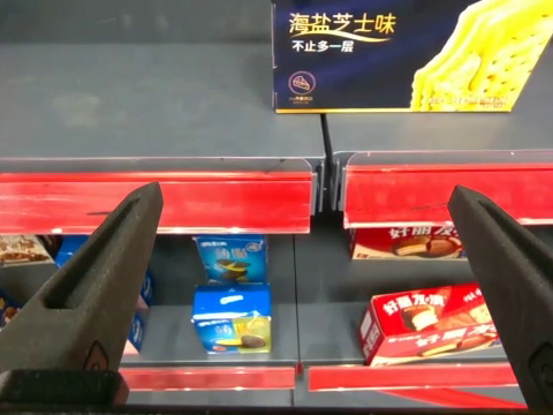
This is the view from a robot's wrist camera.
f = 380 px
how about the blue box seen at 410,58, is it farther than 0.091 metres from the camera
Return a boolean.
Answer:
True
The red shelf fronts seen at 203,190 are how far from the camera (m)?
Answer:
Approximately 0.225 metres.
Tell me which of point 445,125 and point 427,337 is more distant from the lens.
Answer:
Point 427,337.
